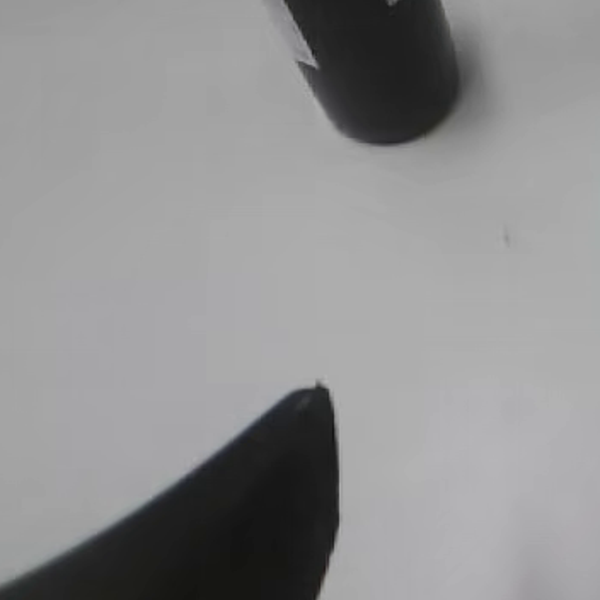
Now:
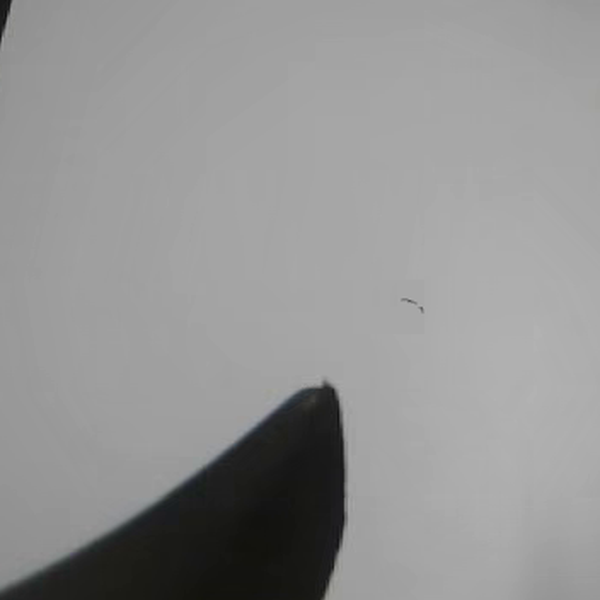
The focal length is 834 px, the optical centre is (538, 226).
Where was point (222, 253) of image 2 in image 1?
out of view
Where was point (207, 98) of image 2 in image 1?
out of view
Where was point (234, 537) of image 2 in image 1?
on the gripper
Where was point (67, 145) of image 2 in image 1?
out of view
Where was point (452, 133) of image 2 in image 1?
hidden
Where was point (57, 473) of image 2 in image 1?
out of view
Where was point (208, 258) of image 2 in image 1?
out of view
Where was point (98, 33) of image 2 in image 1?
out of view
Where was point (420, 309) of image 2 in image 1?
out of view
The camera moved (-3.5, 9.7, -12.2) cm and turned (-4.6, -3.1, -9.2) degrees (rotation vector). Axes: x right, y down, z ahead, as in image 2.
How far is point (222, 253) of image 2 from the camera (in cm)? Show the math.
In image 1: out of view, so can't triangulate
Depth by eye ≈ 38.3 cm
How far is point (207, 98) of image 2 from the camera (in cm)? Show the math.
In image 1: out of view, so can't triangulate
Depth by eye ≈ 41.9 cm
